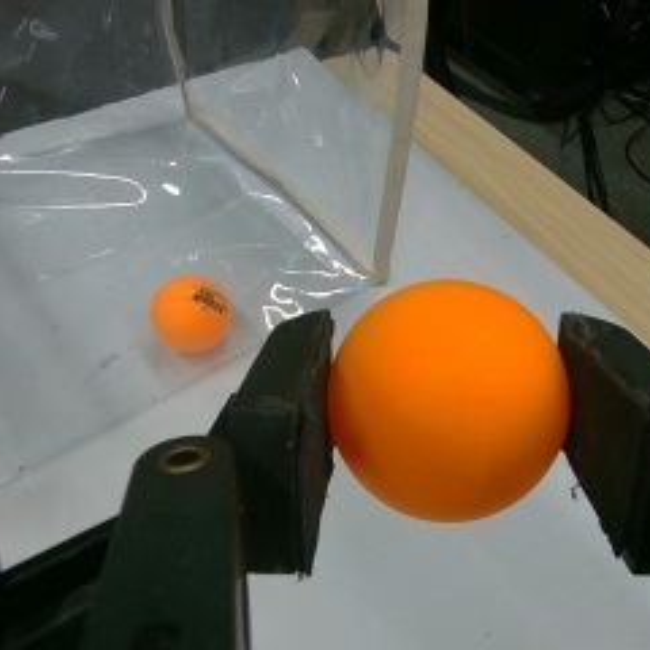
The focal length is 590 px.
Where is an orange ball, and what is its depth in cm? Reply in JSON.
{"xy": [188, 304], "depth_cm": 28.9}
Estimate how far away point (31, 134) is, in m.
0.389
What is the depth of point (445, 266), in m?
0.379
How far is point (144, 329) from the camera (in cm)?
32.1
